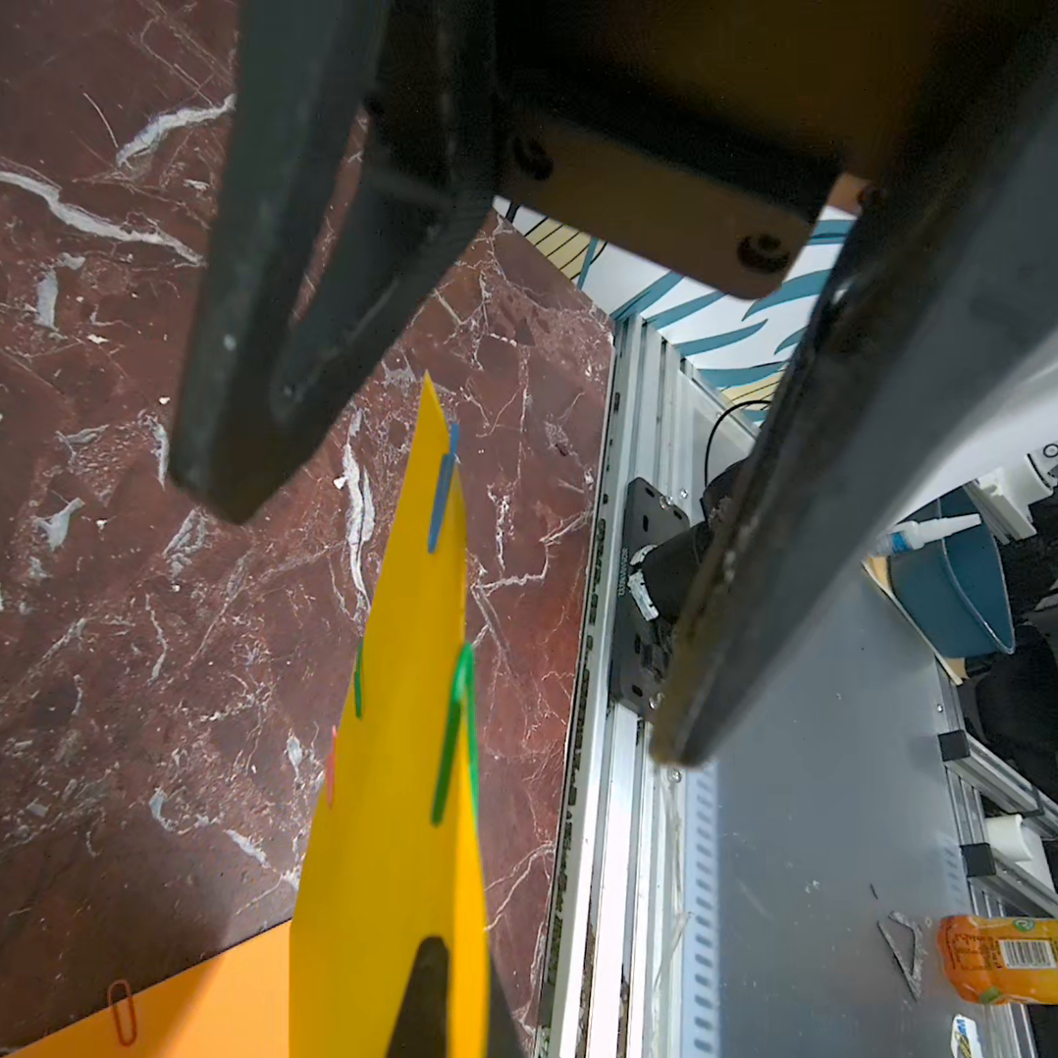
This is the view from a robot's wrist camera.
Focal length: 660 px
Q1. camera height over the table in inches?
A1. 11.9

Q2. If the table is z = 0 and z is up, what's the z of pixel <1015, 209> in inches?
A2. 11.8

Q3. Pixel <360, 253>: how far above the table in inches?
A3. 9.3

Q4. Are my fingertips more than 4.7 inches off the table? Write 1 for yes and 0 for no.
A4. 1

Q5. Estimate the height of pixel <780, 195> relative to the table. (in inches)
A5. 11.0

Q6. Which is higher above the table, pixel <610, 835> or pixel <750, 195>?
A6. pixel <750, 195>

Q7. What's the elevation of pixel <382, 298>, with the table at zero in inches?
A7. 9.4

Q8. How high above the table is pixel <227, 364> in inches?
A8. 9.8

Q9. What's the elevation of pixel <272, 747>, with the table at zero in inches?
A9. 0.0

